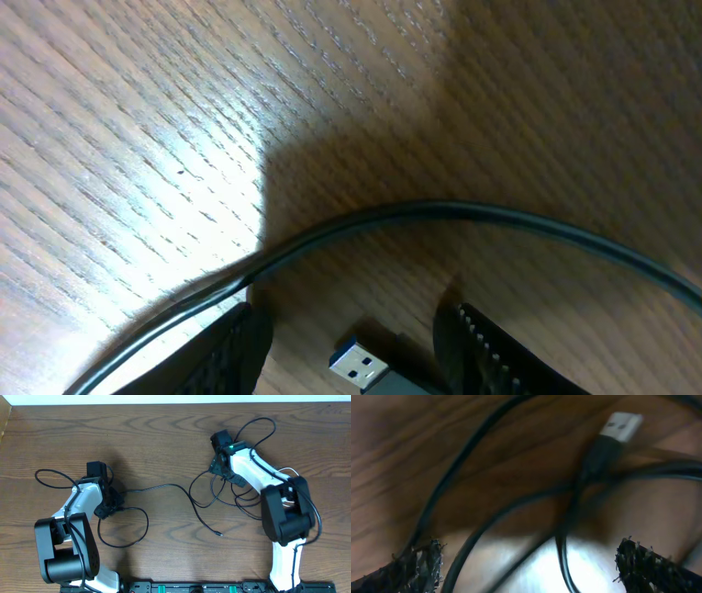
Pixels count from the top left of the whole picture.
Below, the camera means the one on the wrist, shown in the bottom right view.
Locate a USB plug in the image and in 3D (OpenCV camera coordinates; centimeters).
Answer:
(620, 425), at (4.9, -3.5, 9.1)

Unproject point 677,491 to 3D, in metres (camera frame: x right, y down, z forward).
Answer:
(0.086, -0.001, 0.100)

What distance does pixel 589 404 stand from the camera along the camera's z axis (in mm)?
89

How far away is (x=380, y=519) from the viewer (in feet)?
0.33

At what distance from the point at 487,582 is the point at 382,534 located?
68mm

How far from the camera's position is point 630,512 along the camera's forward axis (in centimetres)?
10.2

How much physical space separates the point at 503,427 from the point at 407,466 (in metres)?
0.06

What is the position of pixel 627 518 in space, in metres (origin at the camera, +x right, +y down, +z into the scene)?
(0.060, 0.015, 0.103)

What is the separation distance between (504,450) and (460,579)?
83 millimetres

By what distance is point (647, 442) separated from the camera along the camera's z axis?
3.69 inches

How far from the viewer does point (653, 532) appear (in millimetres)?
105

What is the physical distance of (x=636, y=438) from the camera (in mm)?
93

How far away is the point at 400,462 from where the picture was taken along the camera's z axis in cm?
9.4

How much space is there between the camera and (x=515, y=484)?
0.10m

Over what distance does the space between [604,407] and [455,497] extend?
0.09 m
